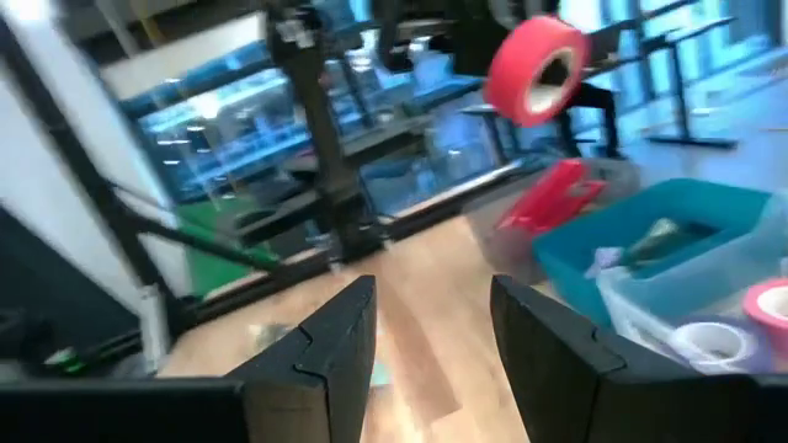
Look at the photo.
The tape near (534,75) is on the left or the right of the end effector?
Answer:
right
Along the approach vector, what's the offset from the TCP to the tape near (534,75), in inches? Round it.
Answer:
6
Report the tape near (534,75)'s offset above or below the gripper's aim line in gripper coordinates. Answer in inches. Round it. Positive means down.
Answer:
-2
